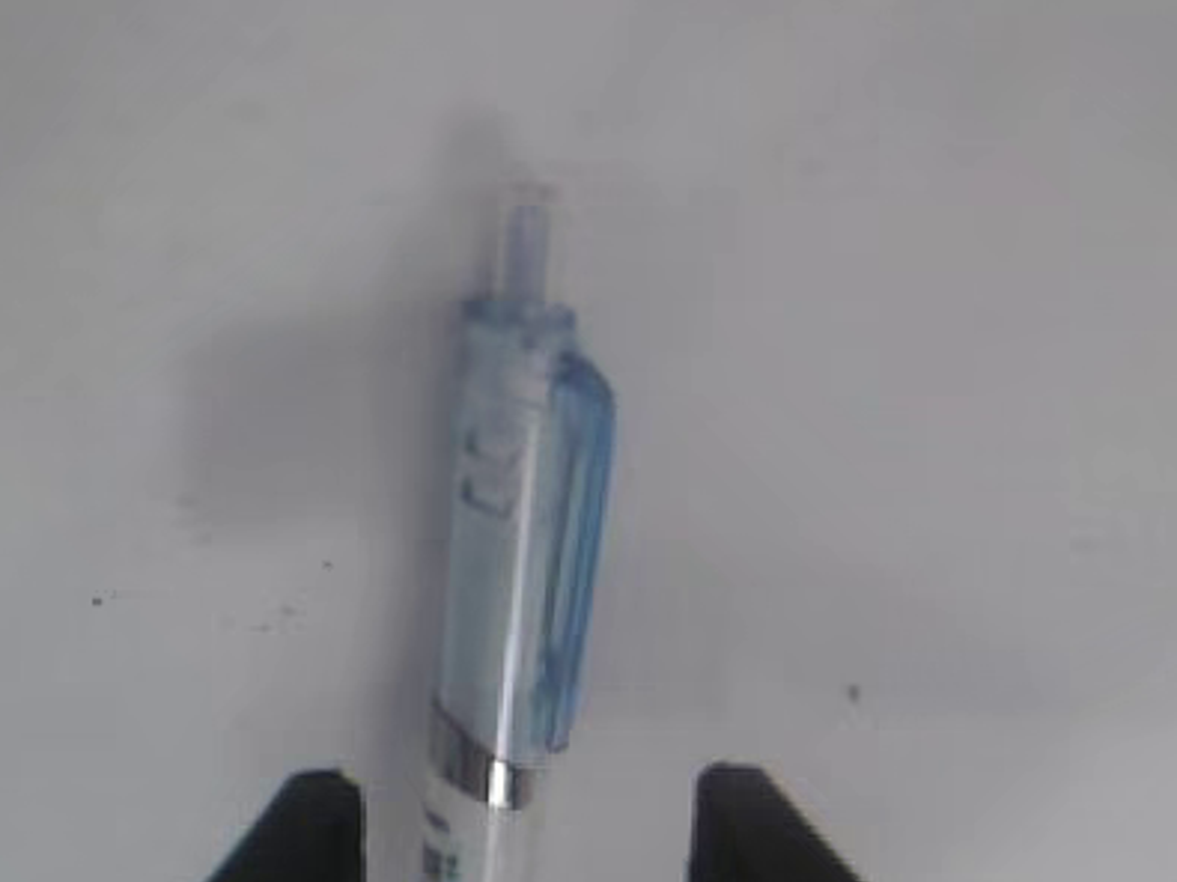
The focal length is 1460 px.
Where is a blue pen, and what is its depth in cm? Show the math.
Pixel: (505, 689)
Endpoints: (430, 718), (569, 729)
Span in the image = sqrt((569 - 430)^2 + (729 - 718)^2) = 139 px
Physical span ≈ 1.5 cm
Distance = focal length * physical span / span in the image = 1460 * 1.5 / 139 = 15.8 cm
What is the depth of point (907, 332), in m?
0.14
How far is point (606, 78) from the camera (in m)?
0.13
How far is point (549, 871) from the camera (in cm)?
16.4
